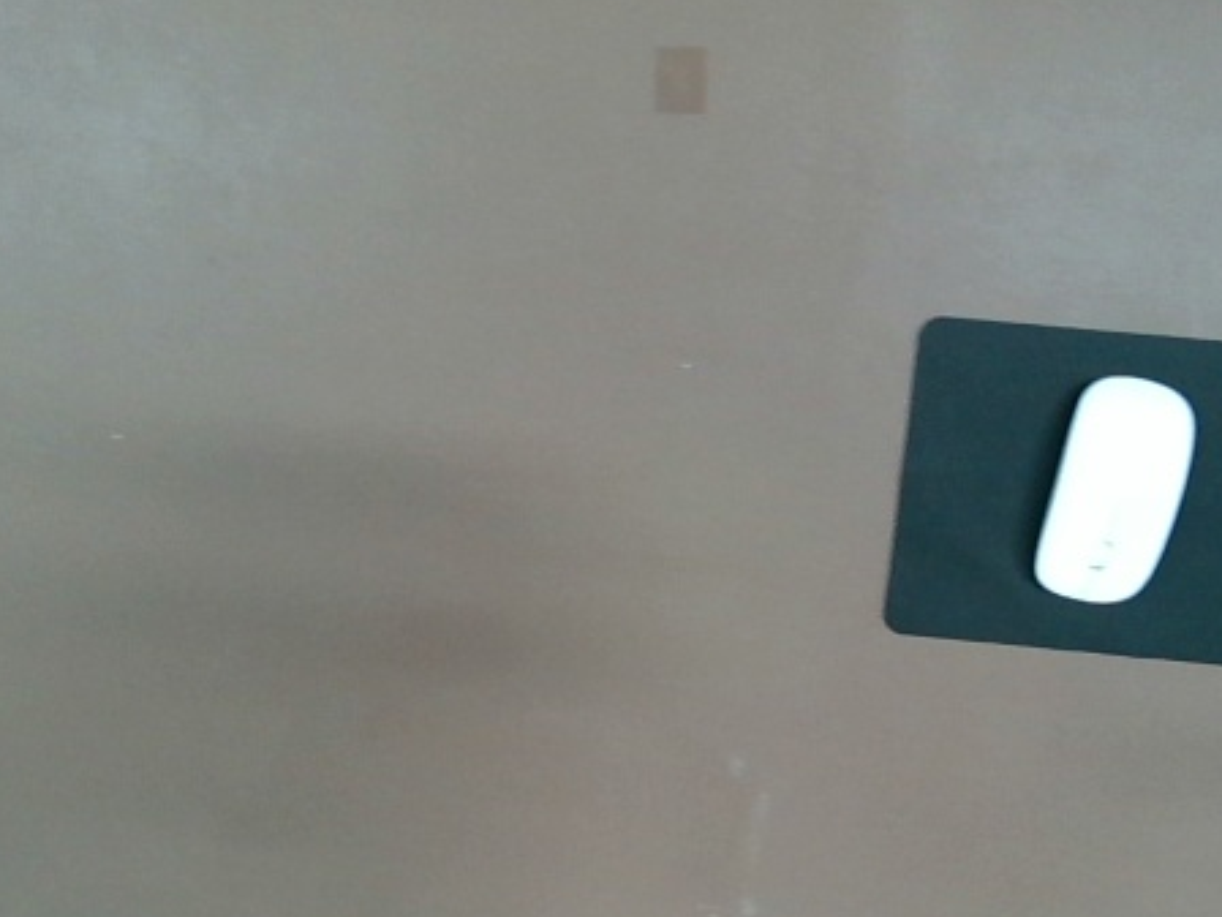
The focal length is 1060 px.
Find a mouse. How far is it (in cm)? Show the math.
Location: (1114, 507)
Edge pixels: (1088, 603), (1148, 380)
Size in pixels = √((1148 − 1088)² + (603 − 380)²) = 231 px
True size ≈ 11.4 cm
Distance from the camera = focal length × true size / size in pixels = 1060 × 11.4 / 231 = 52.3 cm
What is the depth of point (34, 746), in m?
0.611
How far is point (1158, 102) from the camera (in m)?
0.482
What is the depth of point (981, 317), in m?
0.512
